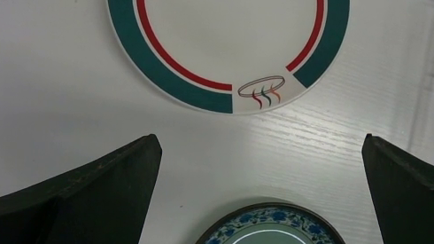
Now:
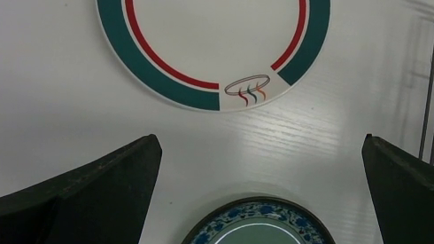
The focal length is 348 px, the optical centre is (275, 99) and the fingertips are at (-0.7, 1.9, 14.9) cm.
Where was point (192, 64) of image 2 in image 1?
[204, 65]
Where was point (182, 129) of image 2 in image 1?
[193, 131]
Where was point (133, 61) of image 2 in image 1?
[143, 60]
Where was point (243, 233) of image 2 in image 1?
[254, 239]
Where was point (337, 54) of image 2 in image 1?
[356, 55]
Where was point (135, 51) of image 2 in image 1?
[146, 50]
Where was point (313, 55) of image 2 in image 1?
[331, 56]
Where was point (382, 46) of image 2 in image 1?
[402, 47]
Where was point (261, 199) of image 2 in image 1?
[274, 204]
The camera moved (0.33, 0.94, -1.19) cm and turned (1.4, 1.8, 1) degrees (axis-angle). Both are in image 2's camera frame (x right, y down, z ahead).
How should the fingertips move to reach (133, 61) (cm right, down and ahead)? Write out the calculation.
Match in image 1: (143, 60)
Lens distortion: small
Corrected for the turn = (143, 60) rotated by (-1.4, -1.8, -1) degrees = (130, 71)
Parallax in y = 71 - 61 = 10 px
Pixels from centre = 71 - 99 = -28 px
Depth = (focal length * move down - pixels from centre * move ahead) / parallax = (348 * 0.94 - (-28) * (-1.19)) / 10 = (327.12 - 33.32) / 10 = 293.8 / 10 = 29.4 cm
Right of the camera = (x - centre x) * depth / focal length = (133 - 275) * 29.4 / 348 = -12.0 cm
Down from the camera = (y - centre y) * depth / focal length = (61 - 99) * 29.4 / 348 = -3.2 cm
Offset = (right, down, depth) - fingertips = (-12.0, -3.2, 29.4) - (-0.7, 1.9, 14.9) = (-11.3, -5.1, 14.5) cm
Would the fingertips close on that exact spot? no
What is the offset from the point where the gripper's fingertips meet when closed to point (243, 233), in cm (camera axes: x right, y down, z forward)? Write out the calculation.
Match in image 1: (254, 239)
Lens distortion: small
Corrected for the turn = (254, 239) rotated by (-1.4, -1.8, -1) degrees = (245, 250)
Parallax in y = 250 - 233 = 17 px
Pixels from centre = 250 - 99 = 151 px
Depth = (focal length * move down - pixels from centre * move ahead) / parallax = (348 * 0.94 - 151 * (-1.19)) / 17 = (327.12 - (-179.69)) / 17 = 506.81 / 17 = 29.8 cm
Right of the camera = (x - centre x) * depth / focal length = (243 - 275) * 29.8 / 348 = -2.7 cm
Down from the camera = (y - centre y) * depth / focal length = (233 - 99) * 29.8 / 348 = 11.5 cm
Offset = (right, down, depth) - fingertips = (-2.7, 11.5, 29.8) - (-0.7, 1.9, 14.9) = (-2.0, 9.6, 14.9) cm
Would the fingertips close on that exact spot? no
